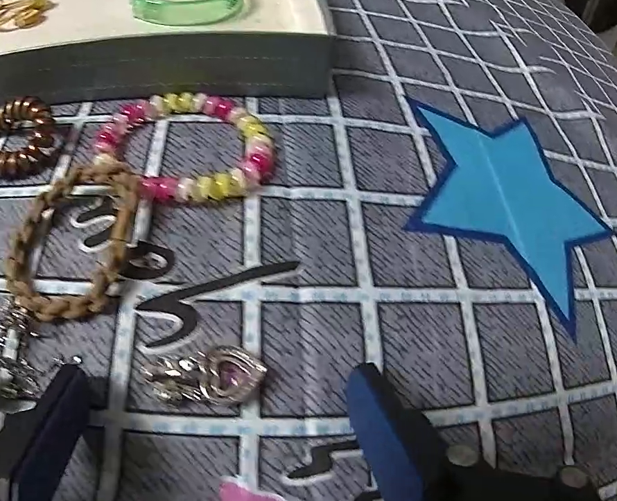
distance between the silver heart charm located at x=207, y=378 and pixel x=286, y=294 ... 3.8 centimeters.
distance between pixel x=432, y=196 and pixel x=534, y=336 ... 7.1 centimeters.
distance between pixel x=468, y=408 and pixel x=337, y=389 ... 4.7 centimeters.
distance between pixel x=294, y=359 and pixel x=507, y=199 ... 12.7 centimeters.
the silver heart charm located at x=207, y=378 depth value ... 11.8 centimeters.
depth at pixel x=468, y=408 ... 12.9 centimeters.
